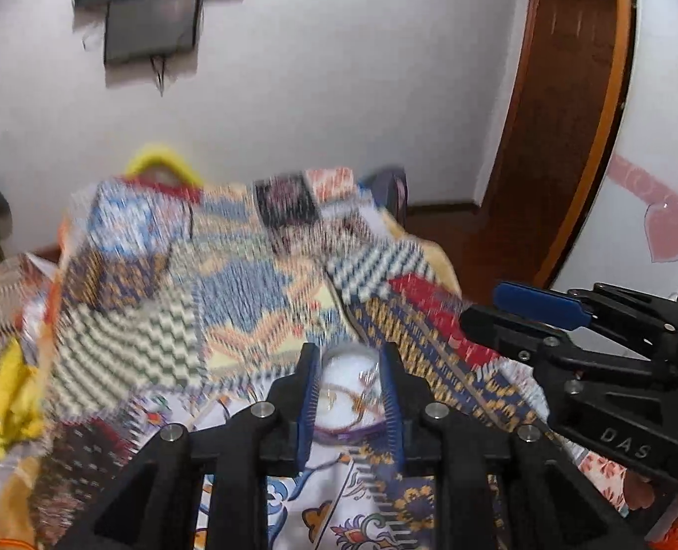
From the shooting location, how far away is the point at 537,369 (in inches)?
3.58

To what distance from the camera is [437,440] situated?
0.220 ft

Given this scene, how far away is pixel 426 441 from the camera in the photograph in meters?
0.068

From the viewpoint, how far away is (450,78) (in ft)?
4.644

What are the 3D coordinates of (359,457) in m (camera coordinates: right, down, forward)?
(0.016, 0.160, 0.233)

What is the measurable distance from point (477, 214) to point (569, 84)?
122.4 cm

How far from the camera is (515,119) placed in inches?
62.37

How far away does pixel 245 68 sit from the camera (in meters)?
1.034

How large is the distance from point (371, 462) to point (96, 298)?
45.0 cm

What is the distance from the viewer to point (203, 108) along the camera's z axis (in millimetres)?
1073

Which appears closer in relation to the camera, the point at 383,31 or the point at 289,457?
the point at 289,457

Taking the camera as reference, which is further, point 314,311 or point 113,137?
point 113,137

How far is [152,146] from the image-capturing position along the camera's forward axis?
1063 millimetres

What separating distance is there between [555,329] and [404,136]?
1.692 meters

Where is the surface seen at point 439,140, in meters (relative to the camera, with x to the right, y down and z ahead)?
(0.614, -0.831, 1.683)

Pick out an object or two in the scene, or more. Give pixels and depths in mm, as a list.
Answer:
- wooden door [564,120]: 1242 mm

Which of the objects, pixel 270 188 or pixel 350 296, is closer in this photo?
pixel 350 296

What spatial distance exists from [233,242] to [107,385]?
1.185ft
